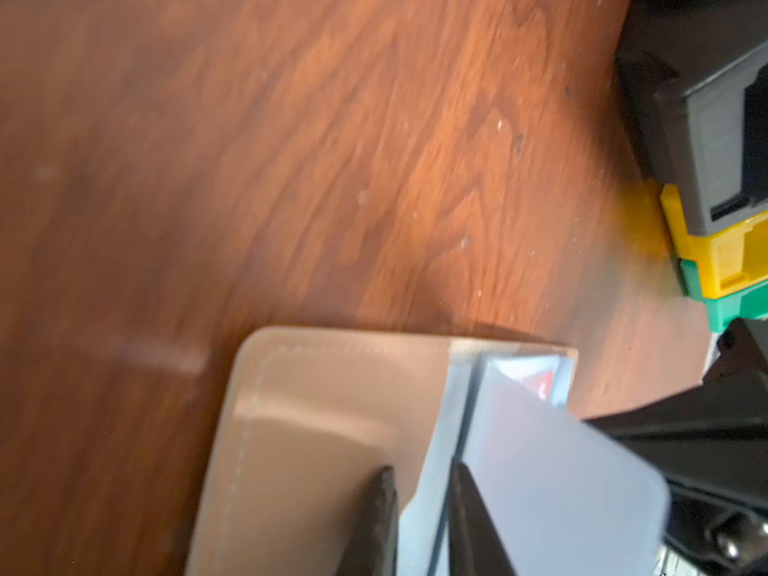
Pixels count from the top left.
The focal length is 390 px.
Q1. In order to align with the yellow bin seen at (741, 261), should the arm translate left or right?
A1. Confirmed: right.

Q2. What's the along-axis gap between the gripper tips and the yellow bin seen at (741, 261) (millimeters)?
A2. Close to 179 millimeters.

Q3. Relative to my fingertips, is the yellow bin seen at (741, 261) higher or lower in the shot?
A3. The yellow bin seen at (741, 261) is higher in the shot.

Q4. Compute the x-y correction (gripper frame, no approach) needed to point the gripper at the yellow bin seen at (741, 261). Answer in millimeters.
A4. Shift 220 millimeters to the right and 41 millimeters down.

